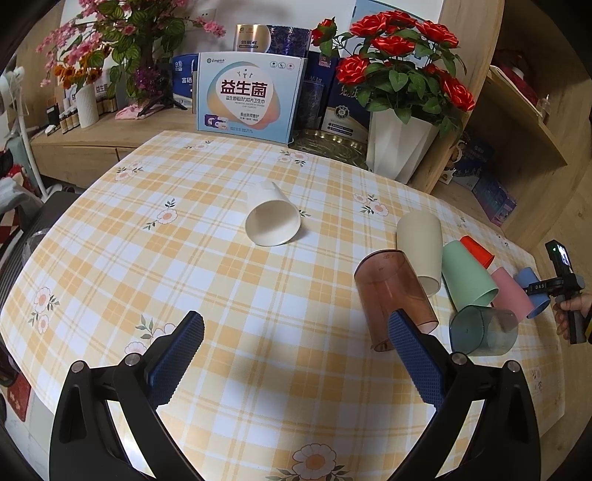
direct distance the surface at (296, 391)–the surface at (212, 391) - 7.5 cm
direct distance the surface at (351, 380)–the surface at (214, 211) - 26.9 cm
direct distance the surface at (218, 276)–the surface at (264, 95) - 45.7 cm
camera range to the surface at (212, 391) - 16.0 cm
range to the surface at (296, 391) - 17.4 cm
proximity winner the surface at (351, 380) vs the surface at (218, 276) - the surface at (351, 380)
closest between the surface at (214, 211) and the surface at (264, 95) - the surface at (214, 211)
